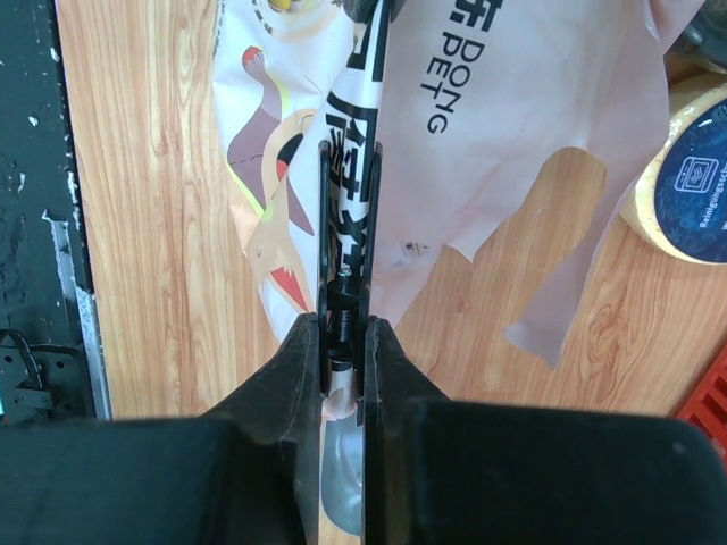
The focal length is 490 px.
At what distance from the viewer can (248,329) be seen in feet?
1.15

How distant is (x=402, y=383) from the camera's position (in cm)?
9.3

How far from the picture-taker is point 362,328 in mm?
137

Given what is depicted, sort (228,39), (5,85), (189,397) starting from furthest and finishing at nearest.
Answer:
(189,397) > (5,85) > (228,39)

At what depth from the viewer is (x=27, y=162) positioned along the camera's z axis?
302 millimetres

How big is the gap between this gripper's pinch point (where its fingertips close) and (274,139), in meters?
0.10

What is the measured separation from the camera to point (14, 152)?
0.30 meters

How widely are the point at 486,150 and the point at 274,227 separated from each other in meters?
0.09

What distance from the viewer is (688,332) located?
34.4 centimetres

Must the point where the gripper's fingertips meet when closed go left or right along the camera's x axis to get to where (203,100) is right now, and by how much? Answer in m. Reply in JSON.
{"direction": "left", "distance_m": 0.083}

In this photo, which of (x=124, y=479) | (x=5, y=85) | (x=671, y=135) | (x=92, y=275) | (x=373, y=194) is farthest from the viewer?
(x=92, y=275)

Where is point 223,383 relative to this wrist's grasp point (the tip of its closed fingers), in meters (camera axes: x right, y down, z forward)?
(-0.095, 0.068, 0.223)

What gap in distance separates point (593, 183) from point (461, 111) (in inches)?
6.96

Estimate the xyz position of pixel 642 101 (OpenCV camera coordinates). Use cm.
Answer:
(8.4, -5.1, 14.9)

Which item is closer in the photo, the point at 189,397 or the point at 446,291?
the point at 446,291

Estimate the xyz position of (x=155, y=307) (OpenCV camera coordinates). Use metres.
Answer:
(-0.151, 0.025, 0.346)

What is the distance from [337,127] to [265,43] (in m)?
0.07

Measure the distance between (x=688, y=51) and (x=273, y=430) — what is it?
24.9 cm

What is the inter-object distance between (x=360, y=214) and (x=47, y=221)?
0.924 ft

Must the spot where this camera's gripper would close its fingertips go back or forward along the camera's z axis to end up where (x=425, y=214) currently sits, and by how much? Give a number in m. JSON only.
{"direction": "forward", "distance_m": 0.035}

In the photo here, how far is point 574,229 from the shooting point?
31.6cm

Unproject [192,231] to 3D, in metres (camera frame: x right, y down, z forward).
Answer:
(-0.114, -0.028, 0.321)

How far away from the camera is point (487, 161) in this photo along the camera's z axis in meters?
0.17

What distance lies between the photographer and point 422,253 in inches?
7.71

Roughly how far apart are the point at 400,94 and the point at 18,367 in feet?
1.22

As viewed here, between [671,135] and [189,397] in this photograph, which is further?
[189,397]

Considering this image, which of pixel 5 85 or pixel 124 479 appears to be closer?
pixel 124 479
